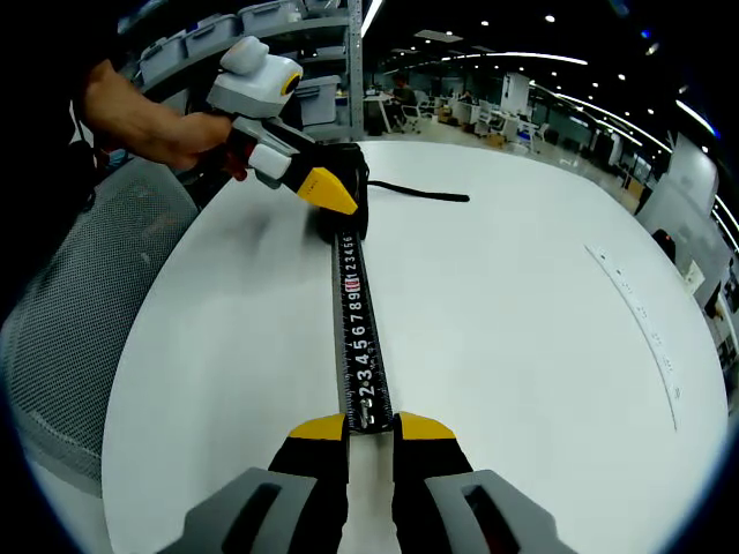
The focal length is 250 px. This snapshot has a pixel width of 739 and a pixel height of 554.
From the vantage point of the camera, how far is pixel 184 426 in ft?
0.364

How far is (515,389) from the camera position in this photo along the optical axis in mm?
136

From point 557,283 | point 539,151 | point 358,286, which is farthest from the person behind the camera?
point 539,151

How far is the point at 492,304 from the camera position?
184 mm

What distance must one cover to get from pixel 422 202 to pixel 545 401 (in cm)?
26.1

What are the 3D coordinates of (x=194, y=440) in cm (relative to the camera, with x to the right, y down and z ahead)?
(-11.7, 9.6, 10.7)

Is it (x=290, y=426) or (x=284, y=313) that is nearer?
(x=290, y=426)

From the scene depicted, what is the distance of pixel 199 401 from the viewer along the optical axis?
12.6 centimetres

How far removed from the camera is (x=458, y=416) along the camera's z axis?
0.128m

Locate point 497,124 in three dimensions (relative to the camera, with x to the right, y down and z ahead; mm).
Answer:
(2096, -2893, 2999)

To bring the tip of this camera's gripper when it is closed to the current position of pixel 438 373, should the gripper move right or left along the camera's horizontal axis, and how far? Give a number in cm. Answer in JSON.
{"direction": "right", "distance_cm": 3.7}

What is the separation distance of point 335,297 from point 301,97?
1.095m

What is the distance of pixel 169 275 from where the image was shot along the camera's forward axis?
210 mm

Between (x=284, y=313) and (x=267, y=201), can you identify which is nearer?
(x=284, y=313)

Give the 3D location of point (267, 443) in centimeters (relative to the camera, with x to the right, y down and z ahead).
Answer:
(-6.2, 8.7, 11.4)

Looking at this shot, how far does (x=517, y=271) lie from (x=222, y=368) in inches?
10.61

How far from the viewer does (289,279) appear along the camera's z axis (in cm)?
20.1

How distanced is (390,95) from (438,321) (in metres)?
4.419

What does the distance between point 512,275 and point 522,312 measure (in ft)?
0.148

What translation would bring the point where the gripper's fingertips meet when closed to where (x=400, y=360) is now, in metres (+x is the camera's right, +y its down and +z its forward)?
(0.013, -0.019, 0.028)

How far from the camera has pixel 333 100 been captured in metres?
0.854

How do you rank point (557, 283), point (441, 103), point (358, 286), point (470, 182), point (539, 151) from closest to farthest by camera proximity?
point (358, 286) → point (557, 283) → point (470, 182) → point (539, 151) → point (441, 103)

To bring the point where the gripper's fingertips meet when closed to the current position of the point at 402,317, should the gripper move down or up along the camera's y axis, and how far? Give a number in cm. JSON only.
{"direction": "up", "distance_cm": 4.5}

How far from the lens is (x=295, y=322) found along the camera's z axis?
172 mm

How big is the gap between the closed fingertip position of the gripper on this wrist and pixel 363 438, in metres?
0.021

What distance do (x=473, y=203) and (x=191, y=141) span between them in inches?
13.29

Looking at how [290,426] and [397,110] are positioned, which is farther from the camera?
[397,110]
